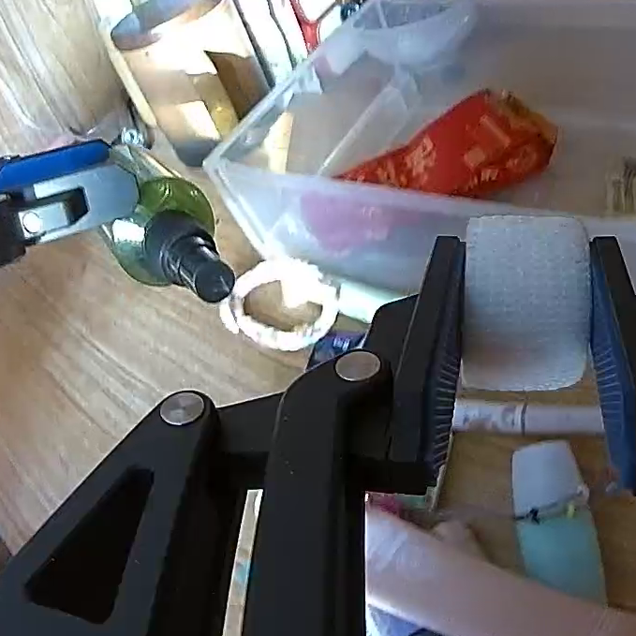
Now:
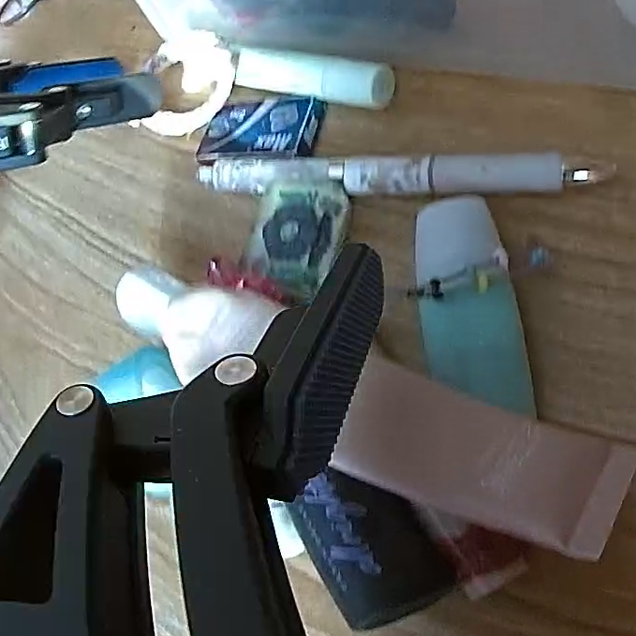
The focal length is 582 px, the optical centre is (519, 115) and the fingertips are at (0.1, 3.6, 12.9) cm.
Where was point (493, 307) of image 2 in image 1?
[577, 529]
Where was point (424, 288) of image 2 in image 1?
[525, 515]
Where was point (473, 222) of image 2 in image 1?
[560, 461]
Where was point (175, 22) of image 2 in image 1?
[275, 244]
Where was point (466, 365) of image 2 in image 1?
[556, 571]
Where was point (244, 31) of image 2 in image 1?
[343, 264]
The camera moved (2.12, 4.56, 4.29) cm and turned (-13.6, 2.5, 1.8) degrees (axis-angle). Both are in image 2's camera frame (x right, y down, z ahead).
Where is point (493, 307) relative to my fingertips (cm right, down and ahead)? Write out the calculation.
Match in image 1: (577, 529)
Lens distortion: too large to triangulate
Depth by eye ≈ 13.5 cm
Right of the camera = (x - centre x) * depth / focal length = (493 - 519) * 13.5 / 582 = -0.6 cm
Down from the camera = (y - centre y) * depth / focal length = (307 - 115) * 13.5 / 582 = 4.5 cm
Offset = (right, down, depth) - fingertips = (-0.6, 4.5, 13.5) - (0.1, 3.6, 12.9) = (-0.7, 0.9, 0.6) cm
Would closing now pinch that exact spot? maybe
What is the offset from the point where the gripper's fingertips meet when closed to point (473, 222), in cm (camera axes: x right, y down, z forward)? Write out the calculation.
Match in image 1: (560, 461)
Lens distortion: too large to triangulate
Depth by eye ≈ 15.3 cm
Right of the camera = (x - centre x) * depth / focal length = (473 - 519) * 15.3 / 582 = -1.2 cm
Down from the camera = (y - centre y) * depth / focal length = (222 - 115) * 15.3 / 582 = 2.8 cm
Offset = (right, down, depth) - fingertips = (-1.2, 2.8, 15.3) - (0.1, 3.6, 12.9) = (-1.3, -0.8, 2.4) cm
Would closing now pinch that exact spot? no
